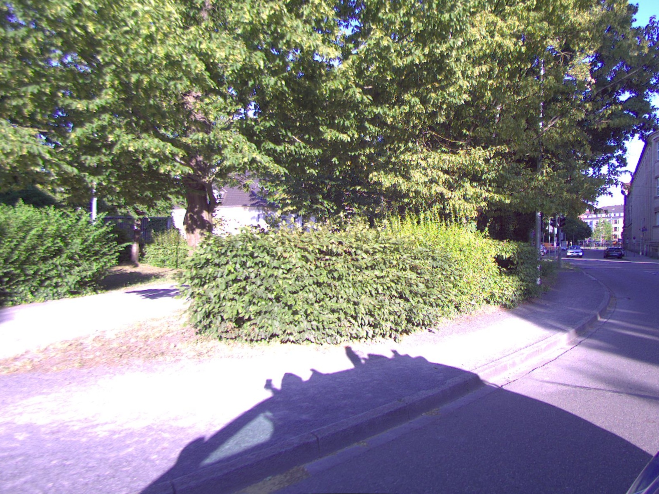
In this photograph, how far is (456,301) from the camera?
7.43 meters

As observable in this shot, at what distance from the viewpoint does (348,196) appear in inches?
717

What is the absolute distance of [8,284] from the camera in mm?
8960

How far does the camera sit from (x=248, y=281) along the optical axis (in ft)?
16.5

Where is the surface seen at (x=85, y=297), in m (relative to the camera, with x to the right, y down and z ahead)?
(-5.62, 1.13, 9.76)

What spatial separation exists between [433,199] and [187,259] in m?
7.37

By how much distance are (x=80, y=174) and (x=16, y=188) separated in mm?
692

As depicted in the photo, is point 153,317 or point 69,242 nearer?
point 153,317

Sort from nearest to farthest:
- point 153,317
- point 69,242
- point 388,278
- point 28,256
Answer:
point 388,278 < point 153,317 < point 28,256 < point 69,242

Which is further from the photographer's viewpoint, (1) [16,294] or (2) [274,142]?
(1) [16,294]

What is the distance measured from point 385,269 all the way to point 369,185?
85.3 inches

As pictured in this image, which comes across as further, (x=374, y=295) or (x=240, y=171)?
(x=374, y=295)

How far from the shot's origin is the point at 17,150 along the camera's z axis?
4021 mm

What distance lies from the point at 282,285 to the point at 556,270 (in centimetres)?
1858

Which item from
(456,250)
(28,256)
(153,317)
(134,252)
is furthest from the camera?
(134,252)

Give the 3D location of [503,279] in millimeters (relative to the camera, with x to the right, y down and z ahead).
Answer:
(3758, 679, 8627)

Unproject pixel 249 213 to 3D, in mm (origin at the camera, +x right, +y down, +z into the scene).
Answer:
(-9169, -3767, 47700)

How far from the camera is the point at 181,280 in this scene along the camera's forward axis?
5.10 meters

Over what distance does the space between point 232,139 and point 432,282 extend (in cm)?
389

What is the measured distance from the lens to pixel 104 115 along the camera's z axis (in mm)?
4270

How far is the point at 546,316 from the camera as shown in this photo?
25.8ft

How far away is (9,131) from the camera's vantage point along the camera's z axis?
4.11 metres

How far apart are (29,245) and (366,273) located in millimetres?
7929
